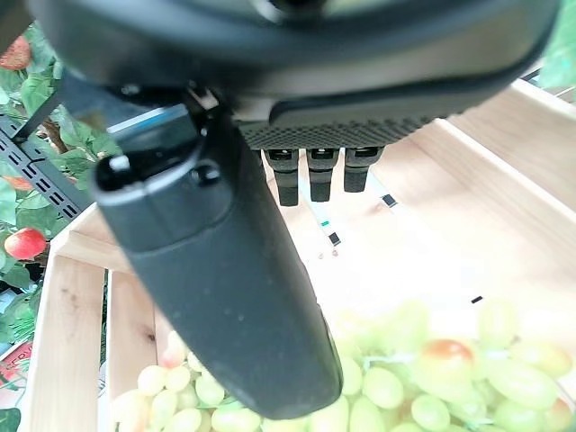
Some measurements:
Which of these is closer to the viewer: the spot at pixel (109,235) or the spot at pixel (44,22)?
The spot at pixel (44,22).
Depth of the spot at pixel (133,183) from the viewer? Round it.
2 inches.
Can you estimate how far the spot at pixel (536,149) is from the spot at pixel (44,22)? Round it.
8 inches.
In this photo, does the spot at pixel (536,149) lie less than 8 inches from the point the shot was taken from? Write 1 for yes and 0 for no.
1
